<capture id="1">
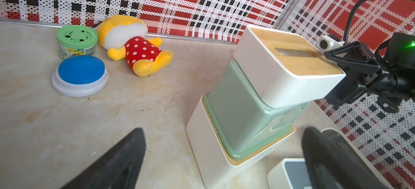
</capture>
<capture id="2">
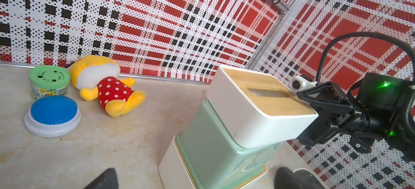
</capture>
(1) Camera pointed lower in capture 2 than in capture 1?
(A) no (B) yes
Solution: (A)
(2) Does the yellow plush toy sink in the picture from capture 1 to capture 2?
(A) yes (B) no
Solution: (A)
